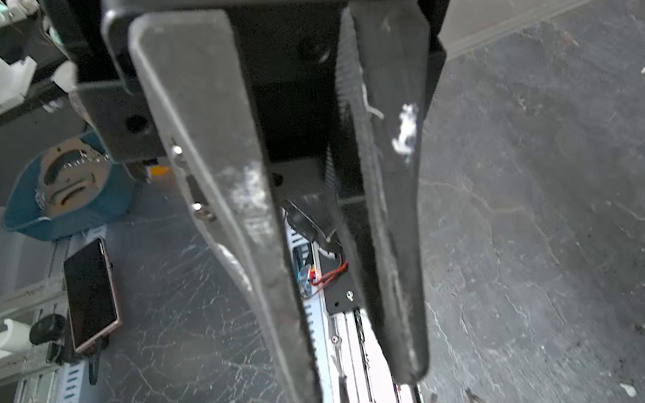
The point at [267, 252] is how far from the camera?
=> Roughly 0.078 m
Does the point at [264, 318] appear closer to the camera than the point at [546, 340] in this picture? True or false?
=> True
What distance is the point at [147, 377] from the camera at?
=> Roughly 0.539 m
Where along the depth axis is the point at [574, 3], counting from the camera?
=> Roughly 0.593 m
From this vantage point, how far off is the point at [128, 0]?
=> Roughly 0.093 m
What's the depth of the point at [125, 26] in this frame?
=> Roughly 0.093 m
